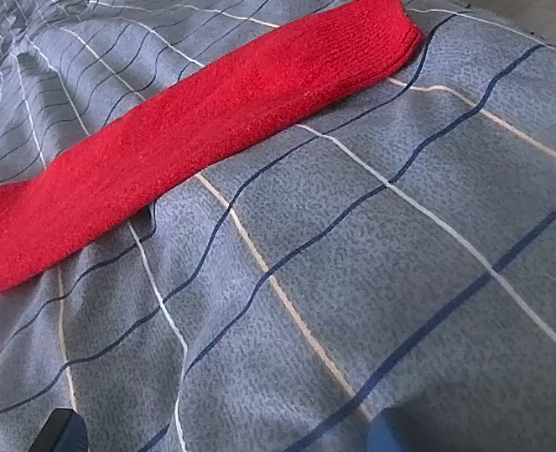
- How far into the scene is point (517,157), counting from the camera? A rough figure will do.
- 6 inches
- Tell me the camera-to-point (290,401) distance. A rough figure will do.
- 5 inches
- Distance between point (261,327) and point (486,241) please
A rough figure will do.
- 3 inches
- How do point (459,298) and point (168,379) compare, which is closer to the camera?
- point (459,298)
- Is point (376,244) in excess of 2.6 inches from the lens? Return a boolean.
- true
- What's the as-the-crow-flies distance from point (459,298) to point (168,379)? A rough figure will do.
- 4 inches
